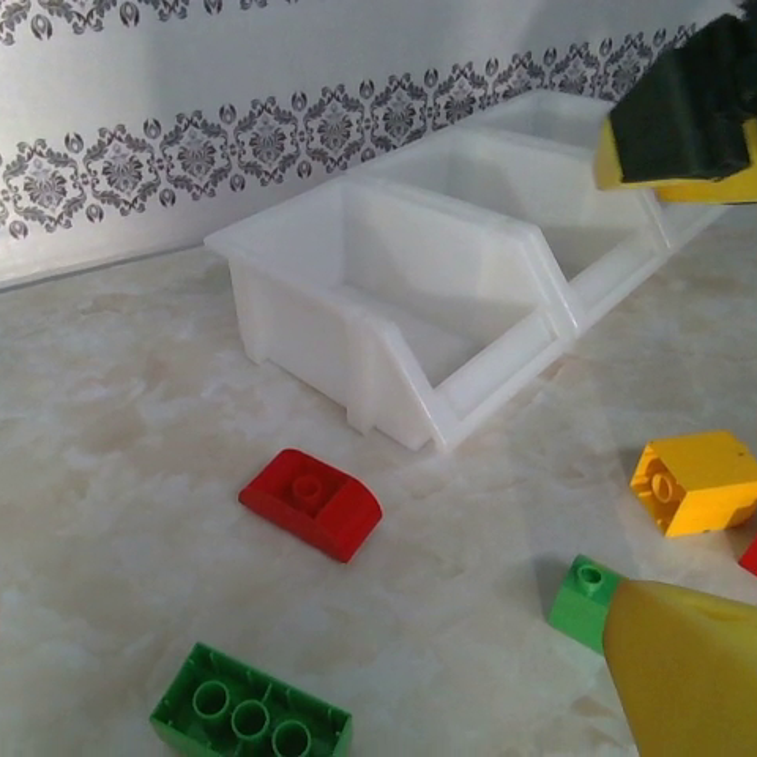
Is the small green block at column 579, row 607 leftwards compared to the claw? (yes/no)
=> no
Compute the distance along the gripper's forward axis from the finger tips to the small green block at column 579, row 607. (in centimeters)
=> 10.4 cm
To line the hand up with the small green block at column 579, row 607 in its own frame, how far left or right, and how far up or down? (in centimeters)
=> 10.8 cm right and 10.7 cm down
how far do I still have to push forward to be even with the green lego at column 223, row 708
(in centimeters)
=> 7.2 cm
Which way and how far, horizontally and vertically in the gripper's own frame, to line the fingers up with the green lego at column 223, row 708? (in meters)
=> 0.025 m left and 0.122 m down
